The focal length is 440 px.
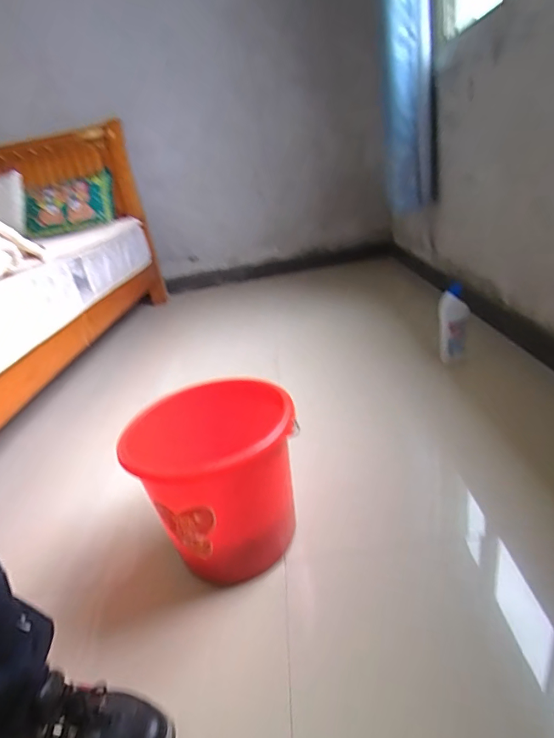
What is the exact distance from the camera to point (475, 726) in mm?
697

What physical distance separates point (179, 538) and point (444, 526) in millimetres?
496

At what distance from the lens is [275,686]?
71.9cm

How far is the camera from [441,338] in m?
1.328

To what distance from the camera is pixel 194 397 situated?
2.703 feet

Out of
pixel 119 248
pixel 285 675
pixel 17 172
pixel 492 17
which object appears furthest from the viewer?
pixel 17 172

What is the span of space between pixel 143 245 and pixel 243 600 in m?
1.944

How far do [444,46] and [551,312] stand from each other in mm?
1568

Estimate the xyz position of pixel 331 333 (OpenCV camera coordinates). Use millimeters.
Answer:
(267, -173, 2137)

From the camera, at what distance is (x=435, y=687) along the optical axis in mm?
721

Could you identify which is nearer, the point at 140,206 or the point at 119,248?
the point at 119,248

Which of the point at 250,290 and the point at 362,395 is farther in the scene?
the point at 250,290

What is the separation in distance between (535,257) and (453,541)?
127.6 cm

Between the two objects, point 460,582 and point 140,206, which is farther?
point 140,206

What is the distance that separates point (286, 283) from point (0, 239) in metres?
1.553

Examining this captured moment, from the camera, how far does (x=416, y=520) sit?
2.838ft

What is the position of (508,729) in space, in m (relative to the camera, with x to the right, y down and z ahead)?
(0.368, 0.573, 0.693)

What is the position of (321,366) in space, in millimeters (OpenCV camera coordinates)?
(210, -12, 2054)

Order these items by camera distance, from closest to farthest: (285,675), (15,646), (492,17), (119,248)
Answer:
(15,646) < (285,675) < (492,17) < (119,248)

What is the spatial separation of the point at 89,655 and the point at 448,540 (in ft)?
2.200

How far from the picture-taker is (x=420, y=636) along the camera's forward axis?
0.753 m

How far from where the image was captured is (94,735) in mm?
517

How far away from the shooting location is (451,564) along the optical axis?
2.590 feet
